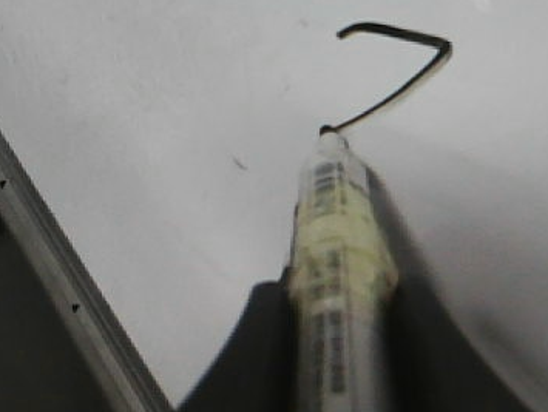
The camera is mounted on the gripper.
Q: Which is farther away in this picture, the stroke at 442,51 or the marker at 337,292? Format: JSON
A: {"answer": "stroke"}
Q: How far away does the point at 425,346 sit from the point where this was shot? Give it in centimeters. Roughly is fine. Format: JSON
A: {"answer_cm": 9}
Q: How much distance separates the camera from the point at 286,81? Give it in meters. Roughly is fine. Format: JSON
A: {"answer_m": 0.19}
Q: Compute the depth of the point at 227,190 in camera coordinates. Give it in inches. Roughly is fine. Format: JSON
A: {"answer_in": 8}
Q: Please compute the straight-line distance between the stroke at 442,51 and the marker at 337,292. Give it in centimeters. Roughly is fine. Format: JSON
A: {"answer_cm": 7}
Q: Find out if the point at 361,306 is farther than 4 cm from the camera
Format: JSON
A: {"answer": true}
